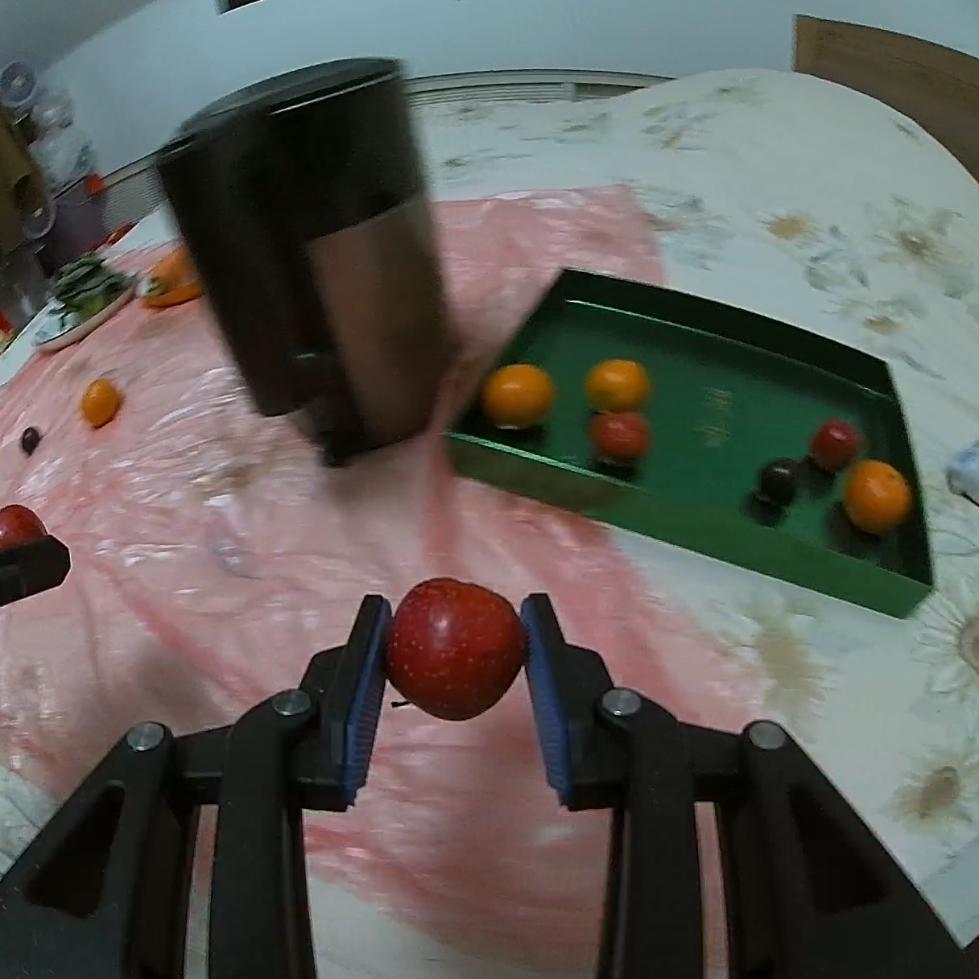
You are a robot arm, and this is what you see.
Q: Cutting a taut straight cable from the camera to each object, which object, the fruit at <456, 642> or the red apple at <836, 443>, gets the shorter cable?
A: the fruit
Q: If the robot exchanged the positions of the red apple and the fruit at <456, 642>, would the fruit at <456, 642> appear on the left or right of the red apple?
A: right
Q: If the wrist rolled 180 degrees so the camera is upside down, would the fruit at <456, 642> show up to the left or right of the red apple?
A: right
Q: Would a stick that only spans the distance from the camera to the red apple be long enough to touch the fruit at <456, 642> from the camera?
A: yes
